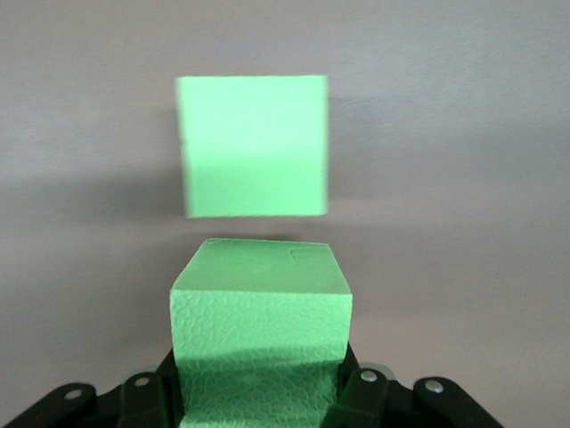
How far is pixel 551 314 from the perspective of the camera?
9.20 inches

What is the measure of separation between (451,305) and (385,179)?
0.099m

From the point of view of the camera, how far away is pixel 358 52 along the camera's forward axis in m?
0.196

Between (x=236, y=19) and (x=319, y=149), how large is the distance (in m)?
0.101

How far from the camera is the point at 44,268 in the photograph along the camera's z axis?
220mm

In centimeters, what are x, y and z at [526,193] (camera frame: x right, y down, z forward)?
(15.1, -1.4, 21.6)

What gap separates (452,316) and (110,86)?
10.26 inches

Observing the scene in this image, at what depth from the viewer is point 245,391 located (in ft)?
0.396

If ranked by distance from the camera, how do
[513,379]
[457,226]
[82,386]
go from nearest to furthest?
[82,386]
[457,226]
[513,379]

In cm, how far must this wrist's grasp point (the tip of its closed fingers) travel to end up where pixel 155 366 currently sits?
11.6

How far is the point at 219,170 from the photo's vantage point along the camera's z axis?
5.91 inches

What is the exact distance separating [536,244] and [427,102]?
119 mm

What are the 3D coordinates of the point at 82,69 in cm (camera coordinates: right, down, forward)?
(-11.7, -8.3, 19.5)

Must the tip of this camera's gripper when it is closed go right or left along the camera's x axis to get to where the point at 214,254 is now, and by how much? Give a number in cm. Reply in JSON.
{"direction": "left", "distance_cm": 2.1}

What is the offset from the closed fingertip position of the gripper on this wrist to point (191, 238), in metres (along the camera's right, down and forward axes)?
(-0.050, -0.045, 0.054)

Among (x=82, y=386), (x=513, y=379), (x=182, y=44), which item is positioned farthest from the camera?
(x=513, y=379)

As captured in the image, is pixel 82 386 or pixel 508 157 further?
pixel 508 157

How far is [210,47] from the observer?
0.637 feet

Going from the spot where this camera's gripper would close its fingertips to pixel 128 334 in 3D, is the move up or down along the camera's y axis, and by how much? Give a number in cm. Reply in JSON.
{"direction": "down", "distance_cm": 2.1}

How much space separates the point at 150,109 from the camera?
20.1cm

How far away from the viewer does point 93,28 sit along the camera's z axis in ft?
0.626

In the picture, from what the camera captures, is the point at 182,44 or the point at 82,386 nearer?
the point at 82,386

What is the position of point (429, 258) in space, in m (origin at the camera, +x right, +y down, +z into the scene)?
(0.093, 0.028, 0.224)

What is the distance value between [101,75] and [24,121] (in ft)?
0.179

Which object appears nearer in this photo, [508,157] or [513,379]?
[508,157]

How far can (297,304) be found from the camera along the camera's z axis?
11.3 cm

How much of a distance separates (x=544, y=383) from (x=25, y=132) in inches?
15.06
